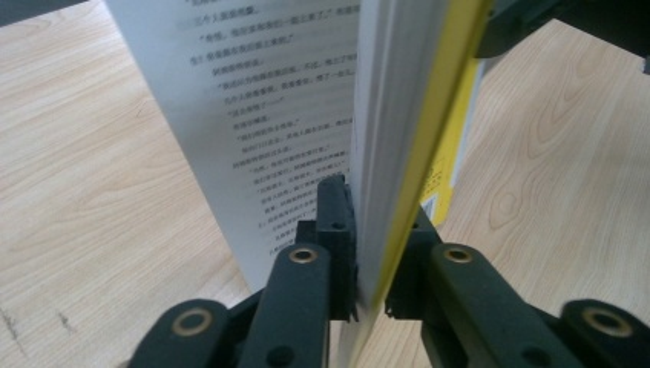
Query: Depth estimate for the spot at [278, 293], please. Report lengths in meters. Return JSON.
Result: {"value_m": 0.062}
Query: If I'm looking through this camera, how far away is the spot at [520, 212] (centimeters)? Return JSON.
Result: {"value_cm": 27.2}
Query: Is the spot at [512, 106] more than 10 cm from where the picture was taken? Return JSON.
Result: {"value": true}
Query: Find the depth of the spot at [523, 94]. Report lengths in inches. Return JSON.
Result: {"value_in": 14.2}
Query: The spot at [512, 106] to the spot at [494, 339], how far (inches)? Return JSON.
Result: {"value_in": 14.2}
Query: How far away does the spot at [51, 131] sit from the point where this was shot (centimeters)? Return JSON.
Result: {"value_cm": 26.1}
